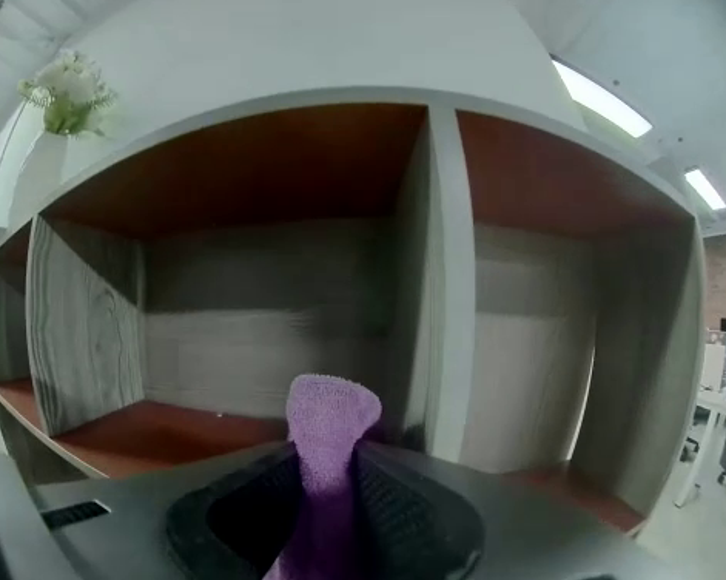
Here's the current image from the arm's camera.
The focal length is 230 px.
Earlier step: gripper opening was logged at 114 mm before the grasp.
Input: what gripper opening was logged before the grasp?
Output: The gripper opening was logged at 114 mm.
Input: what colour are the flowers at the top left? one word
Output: White
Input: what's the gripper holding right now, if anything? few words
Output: a purple cloth
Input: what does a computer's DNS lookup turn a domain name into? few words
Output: an IP address
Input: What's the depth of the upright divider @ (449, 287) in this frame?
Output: 0.084 meters
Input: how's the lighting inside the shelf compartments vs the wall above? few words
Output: darker inside the compartments
